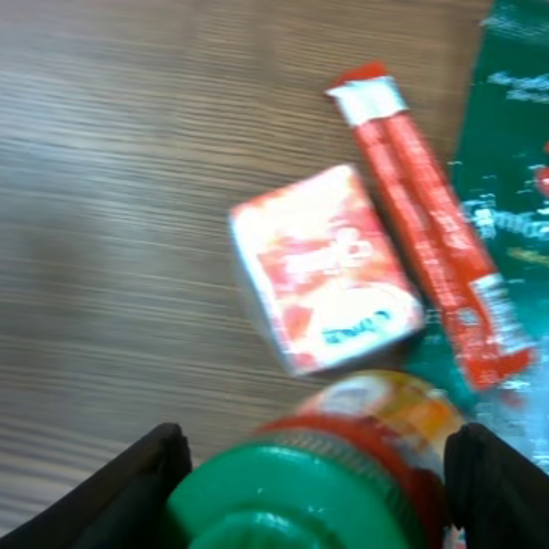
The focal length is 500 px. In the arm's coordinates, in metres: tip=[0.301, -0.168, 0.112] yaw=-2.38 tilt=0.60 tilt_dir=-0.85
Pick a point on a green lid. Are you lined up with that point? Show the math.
Green lid: pixel (273, 496)
Spot straight below the gripper: (320, 451)
Offset right in the image ≈ -0.008 m
Offset up in the image ≈ -0.001 m
Image right, in the arm's axes = (cos(yaw), sin(yaw)) = (cos(-2.38), sin(-2.38)) = (-0.724, -0.690)
Image up, in the arm's axes = (-sin(yaw), cos(yaw)) = (0.690, -0.724)
Move = offset right × image right + offset up × image up = -0.008 × (-0.724, -0.690) + (-0.001) × (0.690, -0.724) = (0.005, 0.006) m
Target = tip + move = (0.301, -0.168) + (0.005, 0.006) = (0.306, -0.162) m
Length of the move = √(0.005² + 0.006²) = 0.008 m
Lined up (within 0.02 m)? 0.008 < 0.02, so yes
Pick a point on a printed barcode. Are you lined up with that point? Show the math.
Printed barcode: pixel (487, 287)
Spot straight below the gripper: (320, 451)
Offset right in the image ≈ 0.069 m
Offset up in the image ≈ 0.046 m
Image right, in the arm's axes = (cos(yaw), sin(yaw)) = (cos(-2.38), sin(-2.38)) = (-0.724, -0.690)
Image up, in the arm's axes = (-sin(yaw), cos(yaw)) = (0.690, -0.724)
Move = offset right × image right + offset up × image up = 0.069 × (-0.724, -0.690) + 0.046 × (0.690, -0.724) = (-0.018, -0.081) m
Target = tip + move = (0.301, -0.168) + (-0.018, -0.081) = (0.283, -0.249) m
Length of the move = √((-0.018)² + (-0.081)²) = 0.083 m
Lined up (within 0.02 m)? 0.083 ≥ 0.02, so no
